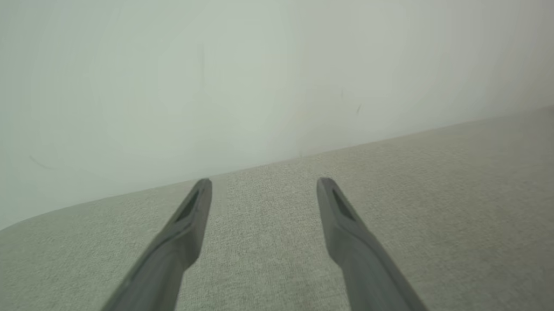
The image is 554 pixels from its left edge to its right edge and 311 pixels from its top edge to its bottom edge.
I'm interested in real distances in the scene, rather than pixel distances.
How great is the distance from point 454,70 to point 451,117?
97 millimetres

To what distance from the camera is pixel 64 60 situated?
0.398 metres

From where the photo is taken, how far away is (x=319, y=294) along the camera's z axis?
0.156 meters

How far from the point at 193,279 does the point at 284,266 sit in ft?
0.219

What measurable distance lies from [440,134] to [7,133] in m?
0.685

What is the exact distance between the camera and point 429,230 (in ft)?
0.634

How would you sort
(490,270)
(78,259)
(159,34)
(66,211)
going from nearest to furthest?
(490,270) → (78,259) → (66,211) → (159,34)

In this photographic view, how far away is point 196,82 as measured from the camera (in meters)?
0.452

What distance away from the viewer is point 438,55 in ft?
1.729

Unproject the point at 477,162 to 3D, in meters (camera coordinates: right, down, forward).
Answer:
(0.210, 0.007, 0.279)

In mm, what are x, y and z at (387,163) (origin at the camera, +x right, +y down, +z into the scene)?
(125, 10, 302)

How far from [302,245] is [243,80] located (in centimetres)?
34.6

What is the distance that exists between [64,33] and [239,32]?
0.268 metres

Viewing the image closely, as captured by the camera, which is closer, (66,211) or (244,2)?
(66,211)

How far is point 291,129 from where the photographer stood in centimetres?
51.7

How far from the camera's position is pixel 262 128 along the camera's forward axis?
1.655ft

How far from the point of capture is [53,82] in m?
0.404

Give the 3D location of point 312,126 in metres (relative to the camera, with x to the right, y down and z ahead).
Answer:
(0.069, -0.056, 0.524)

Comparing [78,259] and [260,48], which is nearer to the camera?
[78,259]

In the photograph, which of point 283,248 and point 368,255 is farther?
point 283,248

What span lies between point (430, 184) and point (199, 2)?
40.9cm

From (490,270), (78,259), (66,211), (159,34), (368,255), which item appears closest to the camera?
(368,255)

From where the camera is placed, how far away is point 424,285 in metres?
0.153
